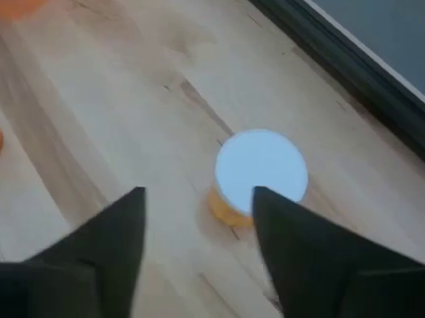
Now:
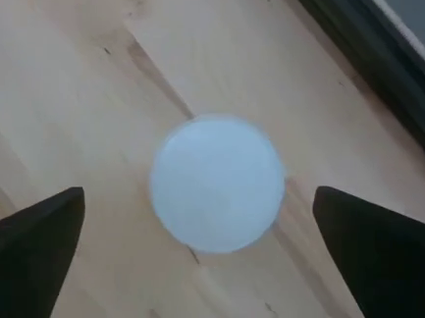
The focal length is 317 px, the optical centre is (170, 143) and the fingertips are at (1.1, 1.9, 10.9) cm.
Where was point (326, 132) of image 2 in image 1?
[335, 142]
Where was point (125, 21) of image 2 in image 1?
[178, 67]
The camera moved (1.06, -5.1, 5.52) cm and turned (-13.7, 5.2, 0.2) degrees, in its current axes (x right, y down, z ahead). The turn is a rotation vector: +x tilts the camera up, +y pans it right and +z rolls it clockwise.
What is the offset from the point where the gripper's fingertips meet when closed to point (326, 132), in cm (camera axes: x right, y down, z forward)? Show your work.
In image 1: (335, 142)
Lens distortion: small
Corrected for the turn = (335, 142) rotated by (13.7, -5.2, -0.2) degrees = (304, 66)
Disparity in y = 66 − 132 = -66 px
Pixels from centre = 66 − 143 = -77 px
Depth = (focal length × move down − pixels from centre × move ahead) / disparity = (317 × (-5.1) − (-77) × 5.52) / (-66) = (-1616.7 − (-425.04)) / (-66) = -1191.66 / (-66) = 18.1 cm
Right of the camera = (x − centre x) × depth / focal length = (326 − 170) × 18.1 / 317 = 8.9 cm
Down from the camera = (y − centre y) × depth / focal length = (132 − 143) × 18.1 / 317 = -0.6 cm
From the fingertips = (right, down, depth) − fingertips = (8.9, -0.6, 18.1) − (1.1, 1.9, 10.9) = (7.8, -2.5, 7.2) cm
Between the fingers? no
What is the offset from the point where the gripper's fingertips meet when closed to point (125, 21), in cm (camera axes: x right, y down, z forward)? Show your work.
In image 1: (178, 67)
Lens distortion: small
Corrected for the turn = (178, 67) rotated by (13.7, -5.2, -0.2) degrees = (148, -20)
Disparity in y = -20 − 21 = -41 px
Pixels from centre = -20 − 143 = -163 px
Depth = (focal length × move down − pixels from centre × move ahead) / disparity = (317 × (-5.1) − (-163) × 5.52) / (-41) = (-1616.7 − (-899.76)) / (-41) = -716.94 / (-41) = 17.5 cm
Right of the camera = (x − centre x) × depth / focal length = (125 − 170) × 17.5 / 317 = -2.5 cm
Down from the camera = (y − centre y) × depth / focal length = (21 − 143) × 17.5 / 317 = -6.7 cm
From the fingertips = (right, down, depth) − fingertips = (-2.5, -6.7, 17.5) − (1.1, 1.9, 10.9) = (-3.6, -8.6, 6.6) cm
Between the fingers? no
